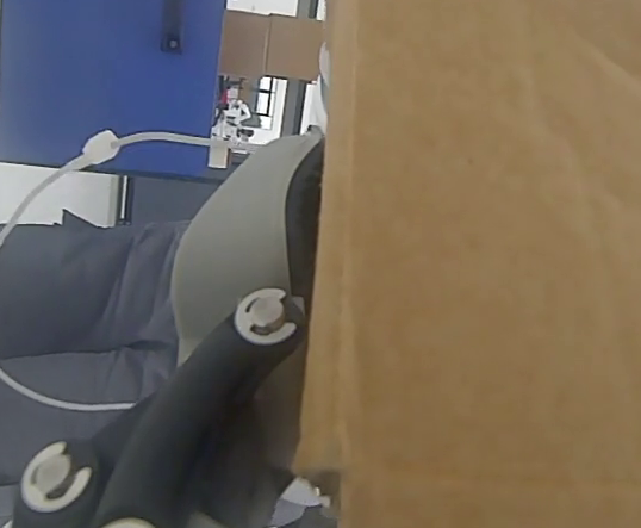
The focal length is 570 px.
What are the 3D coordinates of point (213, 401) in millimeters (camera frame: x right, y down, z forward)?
(-15, 19, 81)

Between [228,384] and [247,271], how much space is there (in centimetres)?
3.0

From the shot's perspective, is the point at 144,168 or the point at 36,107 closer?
the point at 36,107

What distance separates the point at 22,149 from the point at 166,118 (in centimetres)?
14.6

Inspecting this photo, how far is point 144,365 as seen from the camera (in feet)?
2.350

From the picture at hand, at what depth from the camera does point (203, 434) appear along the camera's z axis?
0.257 ft

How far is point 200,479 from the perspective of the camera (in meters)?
0.076

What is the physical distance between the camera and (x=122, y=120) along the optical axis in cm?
59.9

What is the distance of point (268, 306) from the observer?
3.54 inches

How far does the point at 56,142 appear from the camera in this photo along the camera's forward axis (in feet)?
1.896

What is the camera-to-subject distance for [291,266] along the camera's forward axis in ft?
0.347

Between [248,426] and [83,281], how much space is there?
761mm

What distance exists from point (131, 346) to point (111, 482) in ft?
2.338

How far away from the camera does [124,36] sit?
57.2cm

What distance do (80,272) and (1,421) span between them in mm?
218

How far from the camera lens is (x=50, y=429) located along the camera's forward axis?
642 millimetres

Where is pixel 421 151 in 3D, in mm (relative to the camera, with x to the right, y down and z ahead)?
(14, -16, 78)

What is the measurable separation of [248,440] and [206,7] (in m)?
0.599

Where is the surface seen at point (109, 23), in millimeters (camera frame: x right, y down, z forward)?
(-217, -245, 562)
